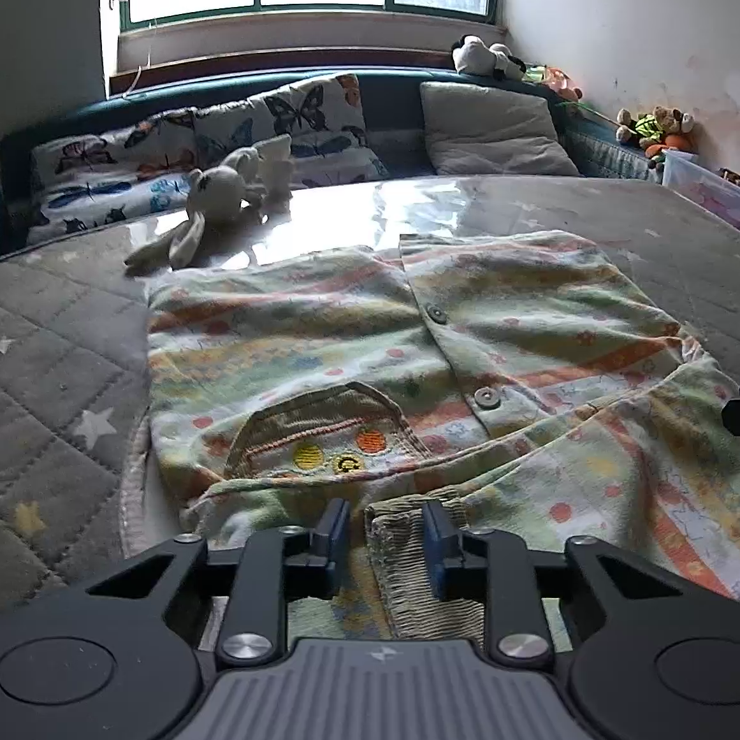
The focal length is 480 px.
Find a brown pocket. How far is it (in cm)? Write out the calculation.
Location: (320, 432)
Endpoints: (226, 459), (407, 421)
Size in the image = √((407 − 226)² + (459 − 421)²) = 185 px
True size ≈ 8.4 cm
Depth = focal length × true size ÷ size in the image = 480 × 8.4 ÷ 185 = 21.8 cm
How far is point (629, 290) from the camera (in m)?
0.312
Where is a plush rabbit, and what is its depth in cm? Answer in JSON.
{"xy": [218, 203], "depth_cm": 36.7}
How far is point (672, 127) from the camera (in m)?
1.400
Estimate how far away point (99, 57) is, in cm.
113.0
